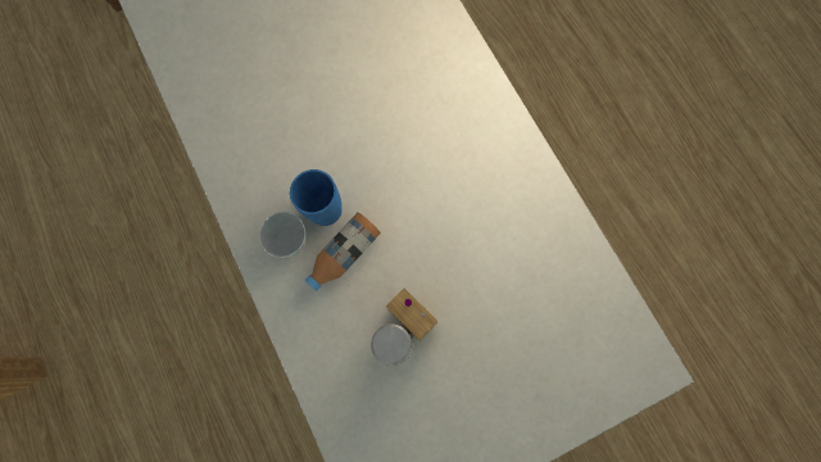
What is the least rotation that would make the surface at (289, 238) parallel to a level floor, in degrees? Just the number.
0
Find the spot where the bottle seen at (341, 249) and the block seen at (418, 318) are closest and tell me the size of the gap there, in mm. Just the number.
104
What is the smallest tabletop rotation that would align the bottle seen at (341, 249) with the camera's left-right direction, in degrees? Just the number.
48
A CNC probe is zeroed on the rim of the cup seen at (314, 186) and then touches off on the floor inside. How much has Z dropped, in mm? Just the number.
116
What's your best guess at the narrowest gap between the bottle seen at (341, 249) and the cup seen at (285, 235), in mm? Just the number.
30
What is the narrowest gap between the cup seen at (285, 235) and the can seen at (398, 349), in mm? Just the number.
208
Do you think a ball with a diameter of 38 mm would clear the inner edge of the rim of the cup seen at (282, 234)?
yes
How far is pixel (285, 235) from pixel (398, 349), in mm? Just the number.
335
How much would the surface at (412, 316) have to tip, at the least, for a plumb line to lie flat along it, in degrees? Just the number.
90
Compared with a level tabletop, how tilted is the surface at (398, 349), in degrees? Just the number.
1
